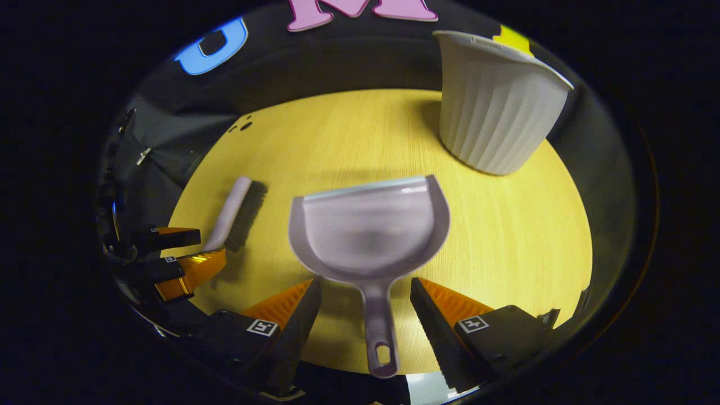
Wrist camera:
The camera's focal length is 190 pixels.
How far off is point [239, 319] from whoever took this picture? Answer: 6.0cm
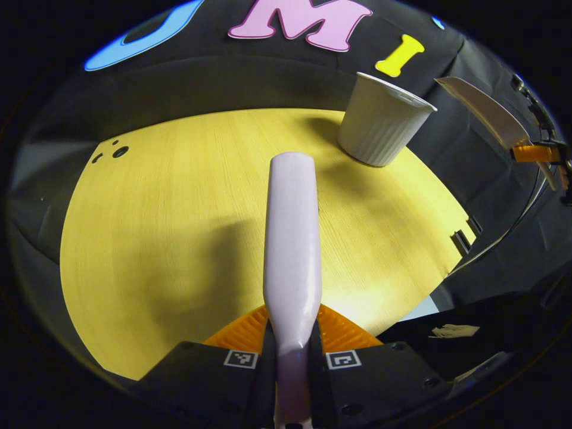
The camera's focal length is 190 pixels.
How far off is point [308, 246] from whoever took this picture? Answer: 11.1cm
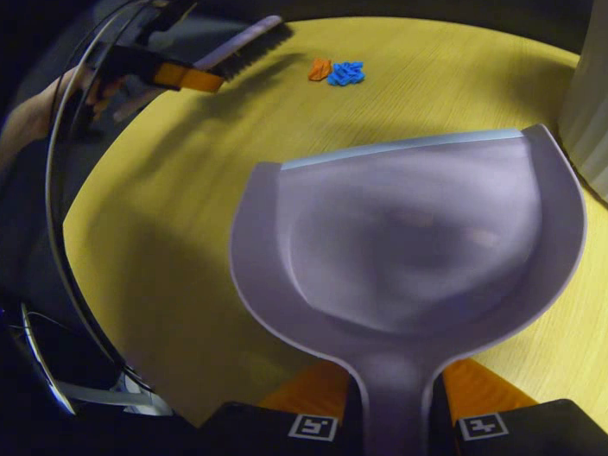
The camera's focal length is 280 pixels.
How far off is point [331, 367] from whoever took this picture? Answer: 11.7cm
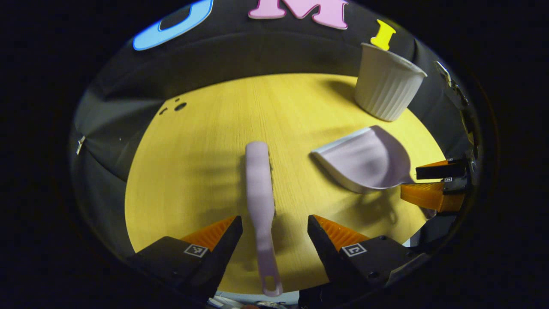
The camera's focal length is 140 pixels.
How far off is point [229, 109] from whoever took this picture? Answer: 36.9cm
